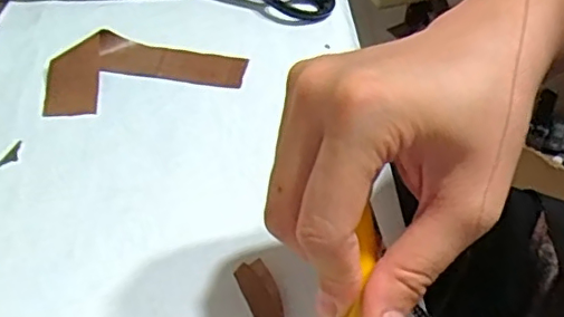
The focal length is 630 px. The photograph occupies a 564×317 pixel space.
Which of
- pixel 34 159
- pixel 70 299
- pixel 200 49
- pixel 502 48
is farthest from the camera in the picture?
pixel 200 49

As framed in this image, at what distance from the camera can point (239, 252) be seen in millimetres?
314

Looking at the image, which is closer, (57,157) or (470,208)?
(470,208)

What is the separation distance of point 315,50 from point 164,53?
0.11 m

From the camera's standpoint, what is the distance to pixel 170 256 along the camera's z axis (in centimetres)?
31.2

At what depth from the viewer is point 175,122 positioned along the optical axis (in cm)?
38.4

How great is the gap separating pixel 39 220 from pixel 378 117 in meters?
0.20

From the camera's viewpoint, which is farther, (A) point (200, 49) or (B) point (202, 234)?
(A) point (200, 49)

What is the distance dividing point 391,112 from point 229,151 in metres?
0.18

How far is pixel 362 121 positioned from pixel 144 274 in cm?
15.6

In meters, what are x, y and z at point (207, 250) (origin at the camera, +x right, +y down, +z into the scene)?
(-0.037, 0.046, 0.315)

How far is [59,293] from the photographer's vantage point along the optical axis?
29.3 centimetres

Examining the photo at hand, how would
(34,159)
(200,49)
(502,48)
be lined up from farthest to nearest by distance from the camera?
(200,49) → (34,159) → (502,48)

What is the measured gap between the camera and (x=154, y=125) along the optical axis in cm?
38.2

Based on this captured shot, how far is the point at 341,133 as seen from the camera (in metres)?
0.20

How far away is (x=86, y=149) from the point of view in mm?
365

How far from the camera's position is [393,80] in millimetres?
205

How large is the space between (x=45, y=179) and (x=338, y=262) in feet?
0.67

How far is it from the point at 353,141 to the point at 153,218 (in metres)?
0.17

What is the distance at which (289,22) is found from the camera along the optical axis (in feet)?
1.53

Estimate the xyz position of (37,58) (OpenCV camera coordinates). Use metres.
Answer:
(-0.162, -0.066, 0.422)

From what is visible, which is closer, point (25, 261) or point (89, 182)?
point (25, 261)

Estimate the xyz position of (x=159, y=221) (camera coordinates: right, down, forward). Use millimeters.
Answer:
(-63, 32, 328)
